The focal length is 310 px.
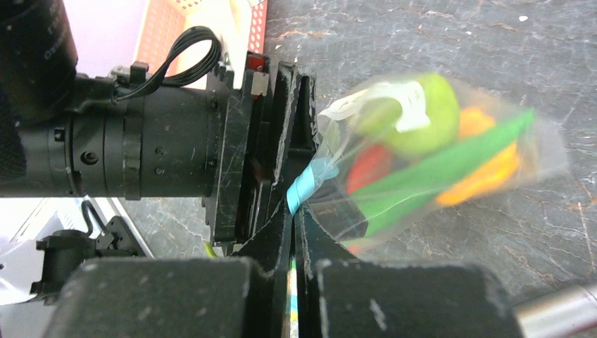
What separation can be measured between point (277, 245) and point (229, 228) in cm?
6.8

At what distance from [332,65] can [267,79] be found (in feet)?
1.081

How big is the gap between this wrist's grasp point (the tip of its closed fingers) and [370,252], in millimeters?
231

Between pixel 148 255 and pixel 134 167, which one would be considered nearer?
pixel 134 167

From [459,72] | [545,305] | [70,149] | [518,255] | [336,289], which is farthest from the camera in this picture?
[459,72]

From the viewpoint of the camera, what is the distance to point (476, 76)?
352 mm

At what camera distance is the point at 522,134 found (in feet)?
1.042

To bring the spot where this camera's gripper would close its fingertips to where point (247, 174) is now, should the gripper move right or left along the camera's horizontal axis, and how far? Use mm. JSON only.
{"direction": "left", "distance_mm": 23}

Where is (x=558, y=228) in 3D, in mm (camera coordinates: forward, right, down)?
(285, 247, 55)

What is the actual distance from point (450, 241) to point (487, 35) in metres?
0.247

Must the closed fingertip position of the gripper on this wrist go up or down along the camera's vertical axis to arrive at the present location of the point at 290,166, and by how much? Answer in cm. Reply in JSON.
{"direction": "up", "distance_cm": 1.8}

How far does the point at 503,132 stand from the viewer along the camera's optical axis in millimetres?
325

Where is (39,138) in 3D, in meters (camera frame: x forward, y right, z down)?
(0.123, -0.105, -0.013)

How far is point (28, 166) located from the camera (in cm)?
12.4

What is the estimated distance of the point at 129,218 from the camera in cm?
52.4

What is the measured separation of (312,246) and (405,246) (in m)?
0.280

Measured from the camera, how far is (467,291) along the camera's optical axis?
0.105 ft

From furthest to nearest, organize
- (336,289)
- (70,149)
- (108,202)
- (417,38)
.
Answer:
1. (108,202)
2. (417,38)
3. (70,149)
4. (336,289)

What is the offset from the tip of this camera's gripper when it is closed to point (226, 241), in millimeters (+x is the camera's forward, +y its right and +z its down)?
(3, -34, 19)

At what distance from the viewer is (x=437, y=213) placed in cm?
33.1

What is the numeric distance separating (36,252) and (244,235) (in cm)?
34.6

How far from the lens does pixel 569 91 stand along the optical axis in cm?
31.1

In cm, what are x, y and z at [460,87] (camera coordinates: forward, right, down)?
(35.6, 19.3, -9.7)

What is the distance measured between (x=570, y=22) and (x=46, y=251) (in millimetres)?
648

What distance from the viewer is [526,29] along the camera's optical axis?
0.344 m

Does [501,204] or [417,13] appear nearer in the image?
[501,204]

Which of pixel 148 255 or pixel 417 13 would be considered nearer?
pixel 417 13
